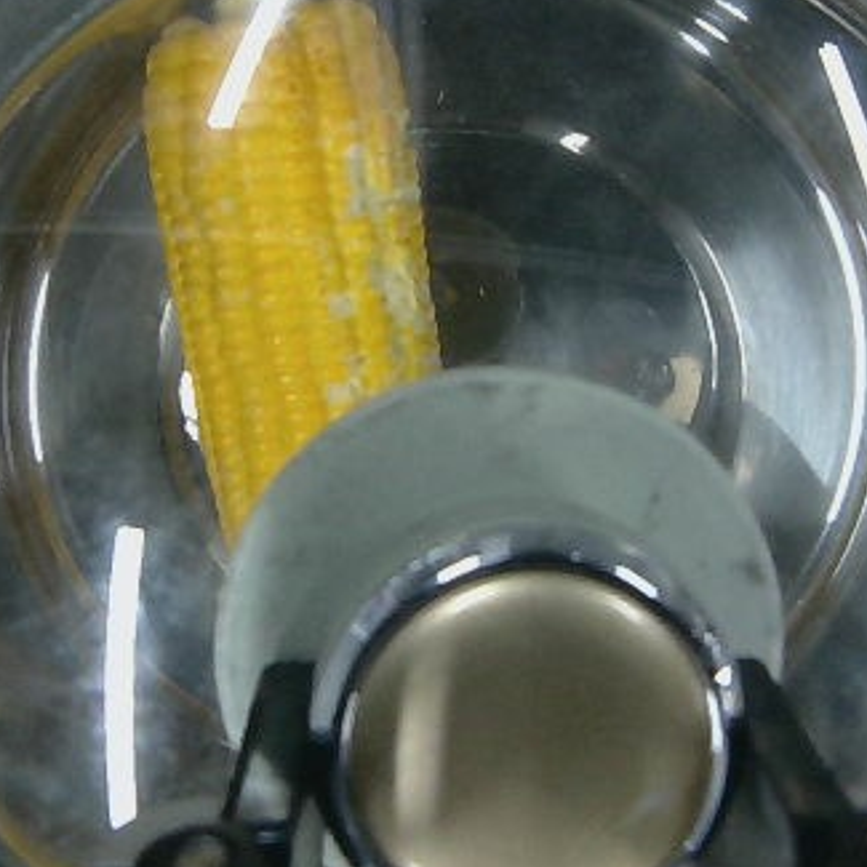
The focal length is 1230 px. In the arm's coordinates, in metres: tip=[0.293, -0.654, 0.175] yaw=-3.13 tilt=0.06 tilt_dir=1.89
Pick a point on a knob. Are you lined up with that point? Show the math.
Knob: pixel (524, 724)
Going straight down, the gripper lands at: (513, 735)
Gap right in the picture ~ -0.001 m
Gap up in the picture ~ 0.013 m
Picture right, in the arm's axes = (cos(yaw), sin(yaw)) = (cos(-3.13), sin(-3.13)) = (-1.000, -0.012)
Picture up, in the arm's axes = (-sin(yaw), cos(yaw)) = (0.012, -1.000)
Move = gap right * picture right + gap up * picture up = -0.001 * (-1.000, -0.012) + 0.013 * (0.012, -1.000) = (0.001, -0.013) m
New position = tip + move = (0.293, -0.654) + (0.001, -0.013) = (0.294, -0.667) m
Distance to move = sqrt(0.001**2 + (-0.013)**2) = 0.013 m
Lined up (within 0.02 m)? 0.013 < 0.02, so yes
